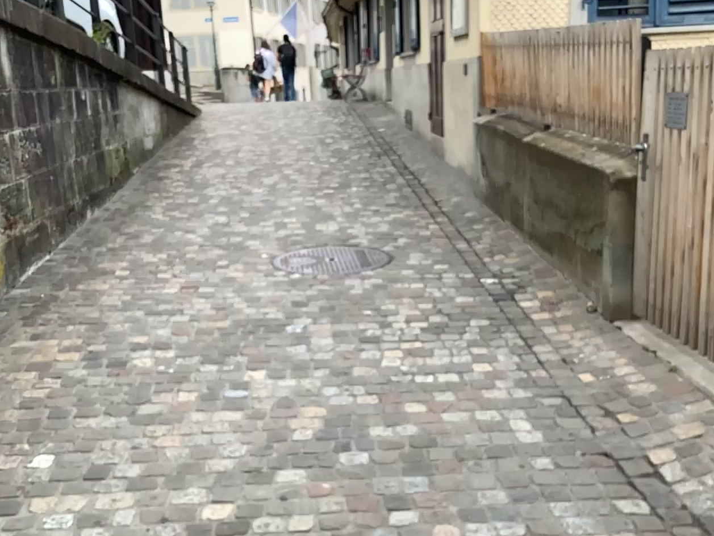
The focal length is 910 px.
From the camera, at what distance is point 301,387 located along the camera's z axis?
363cm

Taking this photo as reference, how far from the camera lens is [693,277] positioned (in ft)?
11.9

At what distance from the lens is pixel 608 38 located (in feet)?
14.5

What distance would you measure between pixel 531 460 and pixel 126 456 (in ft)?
4.42

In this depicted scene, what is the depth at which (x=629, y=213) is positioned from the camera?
4087mm

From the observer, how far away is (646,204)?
402cm

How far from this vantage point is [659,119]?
12.7ft

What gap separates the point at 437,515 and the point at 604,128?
255cm

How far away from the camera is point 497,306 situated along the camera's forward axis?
4666mm

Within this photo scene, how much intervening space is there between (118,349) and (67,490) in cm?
131

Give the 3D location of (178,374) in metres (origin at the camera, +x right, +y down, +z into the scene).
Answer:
(-0.74, 0.44, 3.77)

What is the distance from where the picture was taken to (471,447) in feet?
10.2

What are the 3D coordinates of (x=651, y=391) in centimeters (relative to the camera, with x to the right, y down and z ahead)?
(113, 48, 348)

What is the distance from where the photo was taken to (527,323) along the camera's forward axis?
14.4ft

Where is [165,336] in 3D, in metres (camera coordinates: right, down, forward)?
(-0.88, 0.32, 4.24)
